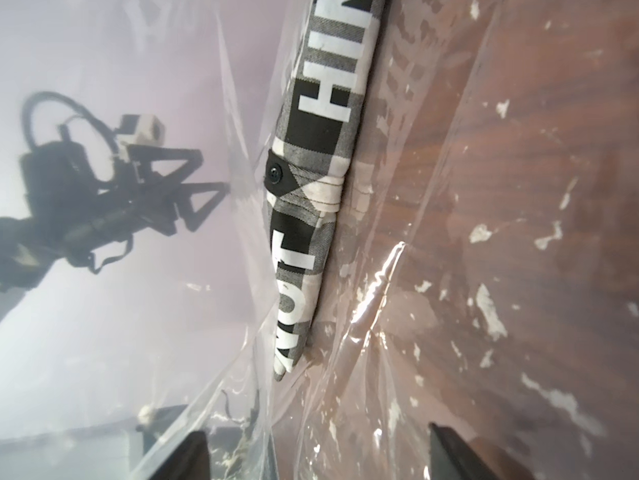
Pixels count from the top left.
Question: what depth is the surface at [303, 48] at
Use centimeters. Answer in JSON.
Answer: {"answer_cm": 21.4}

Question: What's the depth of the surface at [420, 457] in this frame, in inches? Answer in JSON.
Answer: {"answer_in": 5.0}

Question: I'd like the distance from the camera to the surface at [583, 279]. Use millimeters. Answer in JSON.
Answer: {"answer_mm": 83}

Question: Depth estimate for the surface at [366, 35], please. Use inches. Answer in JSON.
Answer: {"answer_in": 8.0}

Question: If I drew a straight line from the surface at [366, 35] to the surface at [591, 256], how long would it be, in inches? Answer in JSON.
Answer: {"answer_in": 6.7}

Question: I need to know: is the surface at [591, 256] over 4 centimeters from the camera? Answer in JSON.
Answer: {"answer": true}

